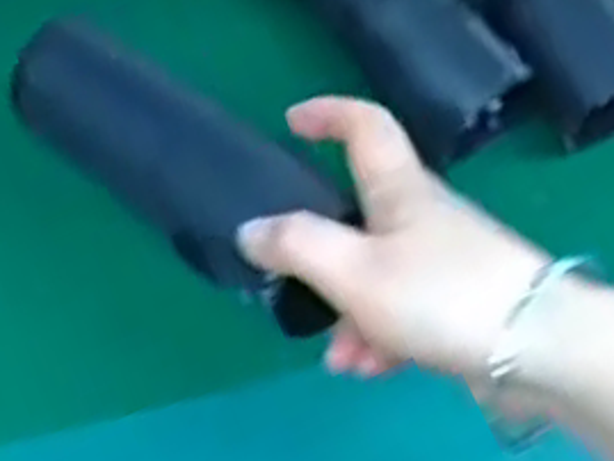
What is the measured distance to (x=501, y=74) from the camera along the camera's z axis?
60.8cm

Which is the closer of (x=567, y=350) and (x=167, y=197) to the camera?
(x=567, y=350)

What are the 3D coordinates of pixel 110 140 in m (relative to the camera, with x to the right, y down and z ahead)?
(-0.075, -0.034, 0.524)

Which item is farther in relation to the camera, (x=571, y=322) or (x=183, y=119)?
(x=183, y=119)

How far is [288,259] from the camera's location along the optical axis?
1.490ft

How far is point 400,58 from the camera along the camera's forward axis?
63.4cm

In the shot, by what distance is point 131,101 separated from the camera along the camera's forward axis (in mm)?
519

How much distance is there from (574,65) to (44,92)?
23.6cm

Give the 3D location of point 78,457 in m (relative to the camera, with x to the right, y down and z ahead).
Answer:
(-0.093, 0.093, 0.559)

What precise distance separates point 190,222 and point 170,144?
3.1 centimetres

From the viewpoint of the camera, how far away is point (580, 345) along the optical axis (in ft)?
1.316

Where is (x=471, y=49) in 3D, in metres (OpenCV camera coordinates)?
(0.071, -0.079, 0.620)

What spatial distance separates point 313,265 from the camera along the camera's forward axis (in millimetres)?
448

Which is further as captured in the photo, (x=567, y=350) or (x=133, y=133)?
(x=133, y=133)

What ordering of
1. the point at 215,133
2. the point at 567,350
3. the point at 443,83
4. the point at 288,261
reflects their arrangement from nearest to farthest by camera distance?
the point at 567,350
the point at 288,261
the point at 215,133
the point at 443,83

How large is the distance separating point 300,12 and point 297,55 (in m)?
0.020

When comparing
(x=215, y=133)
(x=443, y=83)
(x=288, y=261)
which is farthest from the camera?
(x=443, y=83)

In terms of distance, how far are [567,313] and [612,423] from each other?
0.110 ft

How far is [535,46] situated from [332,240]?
0.222 m

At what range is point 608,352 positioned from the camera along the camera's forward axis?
0.397 m

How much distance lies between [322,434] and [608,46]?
218 mm

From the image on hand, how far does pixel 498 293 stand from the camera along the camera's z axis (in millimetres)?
420

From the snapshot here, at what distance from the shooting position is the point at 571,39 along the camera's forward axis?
2.058 feet
